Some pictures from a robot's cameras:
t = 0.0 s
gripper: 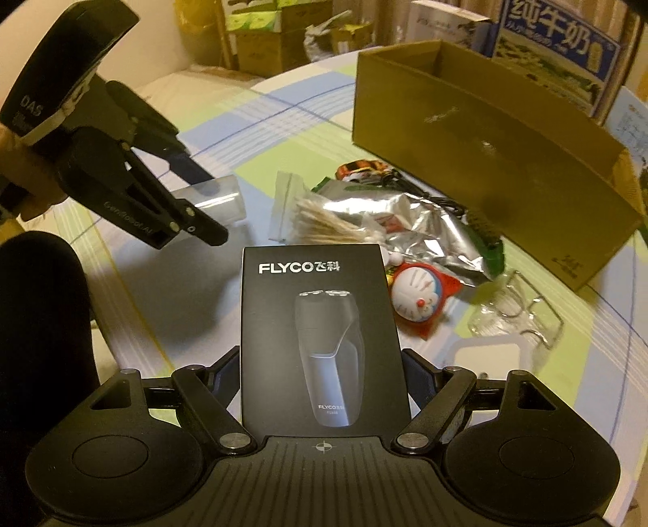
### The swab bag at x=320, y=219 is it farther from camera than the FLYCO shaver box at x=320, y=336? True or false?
true

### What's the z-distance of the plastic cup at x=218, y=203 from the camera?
The camera sees the plastic cup at x=218, y=203 at a depth of 216 millimeters.

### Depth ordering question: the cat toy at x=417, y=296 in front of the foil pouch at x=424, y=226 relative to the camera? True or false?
true

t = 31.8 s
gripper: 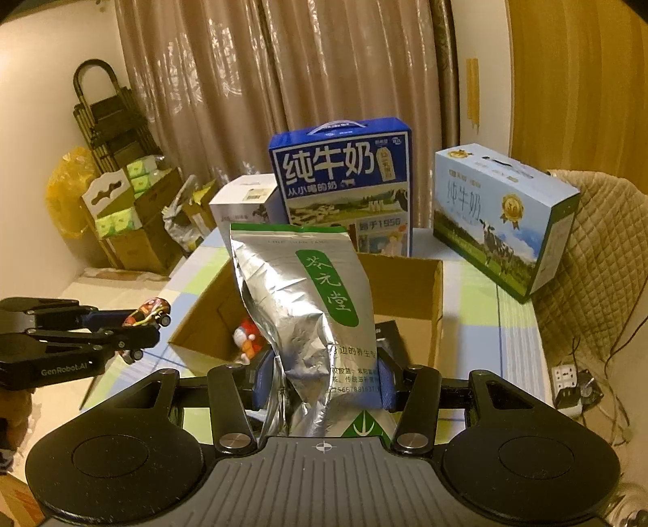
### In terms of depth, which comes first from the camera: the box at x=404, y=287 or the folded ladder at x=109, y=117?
The nearer to the camera, of the box at x=404, y=287 and the folded ladder at x=109, y=117, is the box.

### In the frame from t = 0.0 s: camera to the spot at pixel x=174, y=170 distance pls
The distance between the camera and the spot at pixel x=174, y=170 comes out to 218 millimeters.

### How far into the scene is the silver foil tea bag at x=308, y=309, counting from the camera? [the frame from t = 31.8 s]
Along the camera's viewing axis, the silver foil tea bag at x=308, y=309 is 123 millimeters out.

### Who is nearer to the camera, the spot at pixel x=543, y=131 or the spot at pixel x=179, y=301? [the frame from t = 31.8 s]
Looking at the spot at pixel x=543, y=131 and the spot at pixel x=179, y=301, the camera sits closer to the spot at pixel x=543, y=131.

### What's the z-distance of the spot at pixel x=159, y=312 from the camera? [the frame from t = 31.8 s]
In camera coordinates, the spot at pixel x=159, y=312 has a depth of 226 millimeters.

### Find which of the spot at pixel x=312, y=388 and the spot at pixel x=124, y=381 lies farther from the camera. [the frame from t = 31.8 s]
Of the spot at pixel x=312, y=388 and the spot at pixel x=124, y=381, the camera is farther from the spot at pixel x=124, y=381.

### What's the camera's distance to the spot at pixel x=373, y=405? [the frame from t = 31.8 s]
The z-distance from the camera to the spot at pixel x=373, y=405 is 114 millimeters.

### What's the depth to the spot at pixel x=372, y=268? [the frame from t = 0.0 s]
The spot at pixel x=372, y=268 is at a depth of 149 millimeters.

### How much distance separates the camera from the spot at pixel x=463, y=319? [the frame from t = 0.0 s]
The spot at pixel x=463, y=319 lies at roughly 239 millimeters from the camera.

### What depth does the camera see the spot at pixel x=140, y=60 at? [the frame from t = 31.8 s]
The spot at pixel x=140, y=60 appears at a camera distance of 1274 millimeters.

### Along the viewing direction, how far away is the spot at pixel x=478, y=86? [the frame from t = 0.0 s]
Looking through the camera, the spot at pixel x=478, y=86 is about 352 millimeters away.

